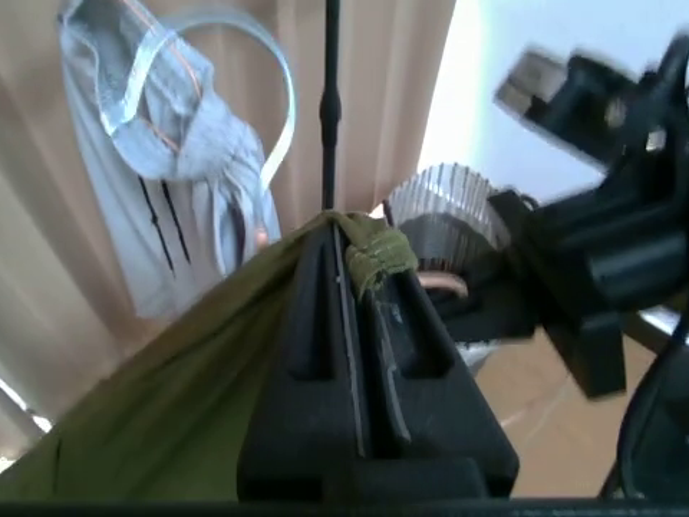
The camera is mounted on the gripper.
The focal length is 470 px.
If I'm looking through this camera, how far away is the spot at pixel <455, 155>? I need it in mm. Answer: about 1587mm
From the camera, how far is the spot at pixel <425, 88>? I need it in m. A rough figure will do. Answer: about 1.29m
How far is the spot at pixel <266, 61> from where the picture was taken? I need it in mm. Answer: about 849mm
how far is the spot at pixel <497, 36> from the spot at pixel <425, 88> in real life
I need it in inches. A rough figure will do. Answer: about 9in
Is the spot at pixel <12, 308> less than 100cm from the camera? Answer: yes
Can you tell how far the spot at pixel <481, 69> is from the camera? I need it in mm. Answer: about 1335mm
